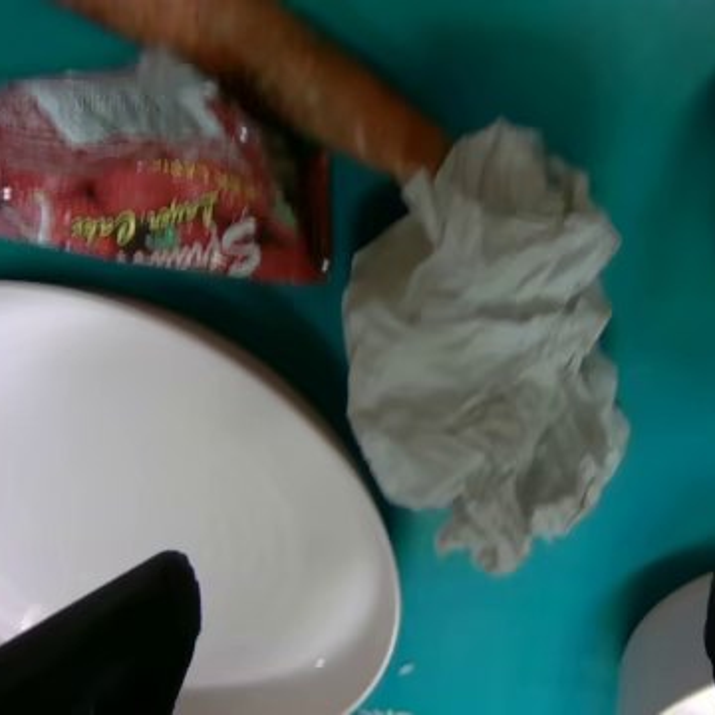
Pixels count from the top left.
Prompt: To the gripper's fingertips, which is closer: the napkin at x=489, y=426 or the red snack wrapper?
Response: The napkin

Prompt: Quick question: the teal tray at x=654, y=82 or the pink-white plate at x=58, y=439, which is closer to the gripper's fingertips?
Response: The teal tray

